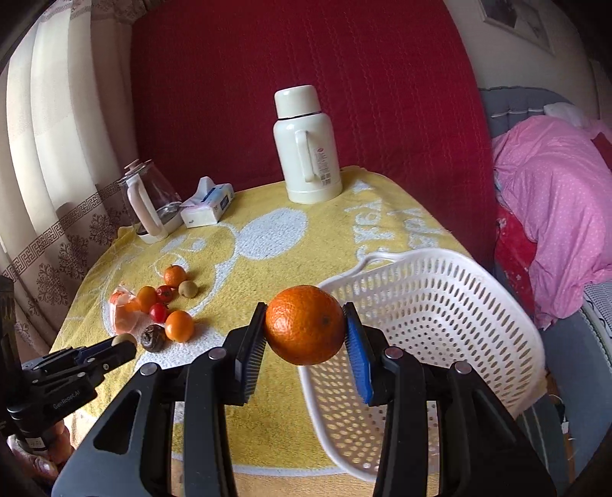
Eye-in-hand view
**Question:** For which would a laser rangefinder at the camera measure a shorter light flight time: the orange seen at column 305, row 320 or the red tomato seen at column 158, row 313?
A. the red tomato
B. the orange
**Answer:** B. the orange

**Question:** First claim: the orange seen at column 305, row 320 is not nearer the camera than the red tomato seen at column 158, row 313. Second claim: the red tomato seen at column 158, row 313 is not nearer the camera than the orange seen at column 305, row 320. Which is accurate, the second claim or the first claim?
A. the first claim
B. the second claim
**Answer:** B. the second claim

**Question:** Which of the two gets the larger horizontal pixel coordinate, the red tomato seen at column 158, row 313 or the orange seen at column 305, row 320?
A. the orange
B. the red tomato
**Answer:** A. the orange

**Question:** The white perforated basket seen at column 436, row 306 should sit in the middle of the final image. Adding canvas is not allowed, only trimming: which side, right or left?
A. left
B. right
**Answer:** A. left

**Question:** If the arm must stay on the far side of the orange seen at column 305, row 320 from the red tomato seen at column 158, row 313, which side of the orange seen at column 305, row 320 should it be on, left or right?
A. left
B. right
**Answer:** B. right

